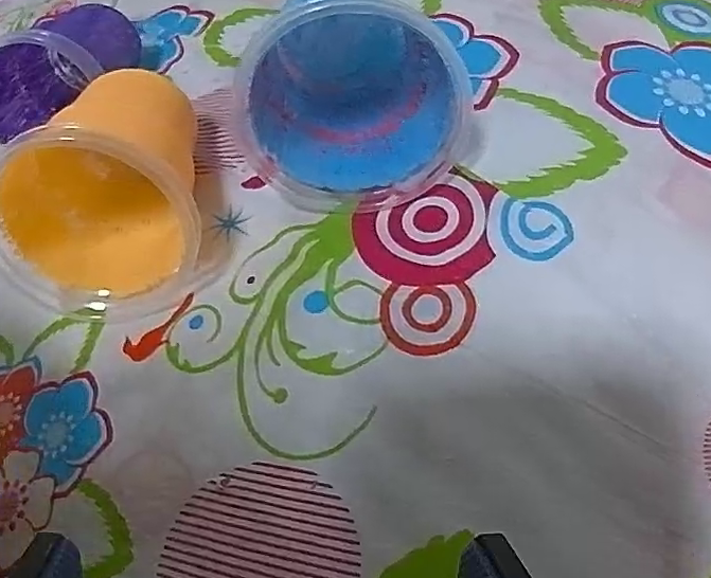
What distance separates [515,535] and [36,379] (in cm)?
17.4

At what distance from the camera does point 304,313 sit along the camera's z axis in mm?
210

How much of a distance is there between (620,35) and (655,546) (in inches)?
8.89

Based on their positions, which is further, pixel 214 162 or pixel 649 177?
pixel 214 162

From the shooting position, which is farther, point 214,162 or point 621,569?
point 214,162

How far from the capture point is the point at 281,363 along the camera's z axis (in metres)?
0.201

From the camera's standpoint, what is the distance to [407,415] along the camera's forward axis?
18.1 cm

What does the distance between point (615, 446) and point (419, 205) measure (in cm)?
10.7

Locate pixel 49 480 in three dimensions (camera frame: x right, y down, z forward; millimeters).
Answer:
(-100, 62, 191)

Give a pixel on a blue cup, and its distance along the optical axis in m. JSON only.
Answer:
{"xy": [348, 97], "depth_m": 0.262}

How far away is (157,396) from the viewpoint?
203mm

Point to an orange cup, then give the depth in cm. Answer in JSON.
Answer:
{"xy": [104, 192], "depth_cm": 25.1}

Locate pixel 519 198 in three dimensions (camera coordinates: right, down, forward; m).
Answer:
(0.057, -0.032, 0.221)

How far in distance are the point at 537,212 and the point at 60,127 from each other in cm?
15.5

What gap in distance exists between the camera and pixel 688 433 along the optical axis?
160 mm

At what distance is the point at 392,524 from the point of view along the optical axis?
0.534 feet

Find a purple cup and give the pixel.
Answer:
[52, 66]

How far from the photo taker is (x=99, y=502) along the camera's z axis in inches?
7.20

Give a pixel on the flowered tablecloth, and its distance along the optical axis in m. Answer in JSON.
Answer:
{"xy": [591, 393], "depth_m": 0.174}

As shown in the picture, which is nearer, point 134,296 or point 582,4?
point 134,296

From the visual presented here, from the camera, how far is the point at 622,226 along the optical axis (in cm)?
20.6
